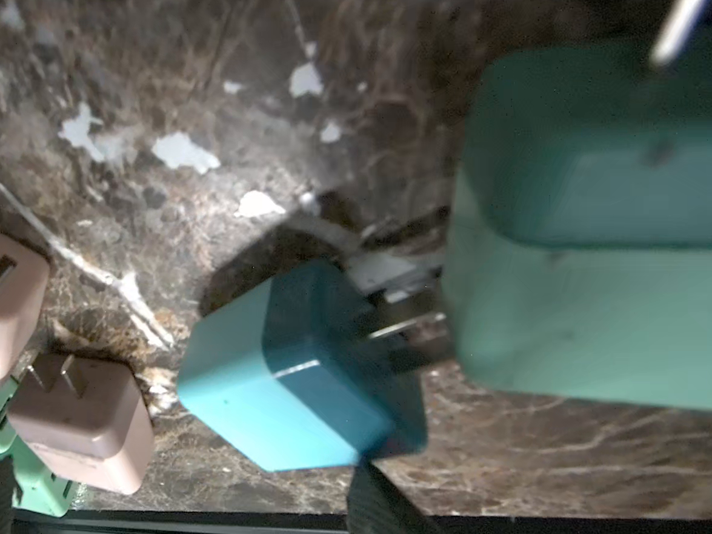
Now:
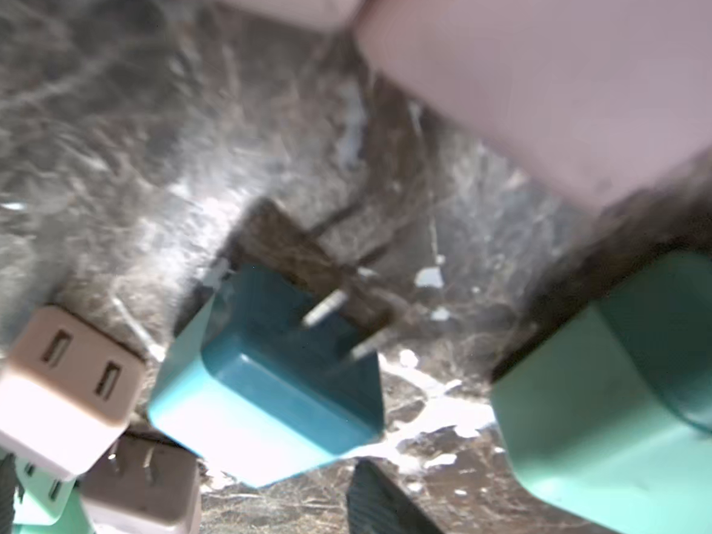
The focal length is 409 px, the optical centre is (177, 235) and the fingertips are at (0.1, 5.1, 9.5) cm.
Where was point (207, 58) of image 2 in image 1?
out of view
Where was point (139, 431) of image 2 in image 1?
[73, 348]
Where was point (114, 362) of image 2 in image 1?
[10, 257]
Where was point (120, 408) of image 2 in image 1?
[13, 302]
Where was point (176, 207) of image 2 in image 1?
[14, 42]
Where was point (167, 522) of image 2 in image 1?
[91, 432]
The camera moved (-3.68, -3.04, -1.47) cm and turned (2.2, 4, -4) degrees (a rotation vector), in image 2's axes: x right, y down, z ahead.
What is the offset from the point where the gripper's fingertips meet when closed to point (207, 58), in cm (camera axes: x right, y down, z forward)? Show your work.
Same point in image 1: out of view, so can't triangulate
Depth ≈ 7.8 cm
Right of the camera ≈ 0.6 cm
Down from the camera ≈ -3.1 cm
Offset = (right, down, depth) − fingertips = (0.6, -3.1, 7.8) − (0.1, 5.1, 9.5) = (0.5, -8.2, -1.7) cm
If I closed now, would that point be between the fingertips? no
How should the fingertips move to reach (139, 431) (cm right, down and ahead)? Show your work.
Same point in image 1: (73, 348)
Lens distortion: small
Corrected for the turn = (73, 348) rotated by (-2.2, -4, 4) degrees = (32, 359)
Parallax in x = 32 − 139 = -107 px
Pixels from centre = 32 − 177 = -145 px
Depth = (focal length × move right − pixels from centre × move ahead) / parallax = (409 × (-3.68) − (-145) × (-1.47)) / (-107) = (-1505.12 − 213.15) / (-107) = -1718.27 / (-107) = 16.1 cm
Right of the camera ≈ -1.5 cm
Down from the camera ≈ 7.2 cm
Offset = (right, down, depth) − fingertips = (-1.5, 7.2, 16.1) − (0.1, 5.1, 9.5) = (-1.6, 2.1, 6.6) cm
If I closed now, would that point be between the fingertips? no
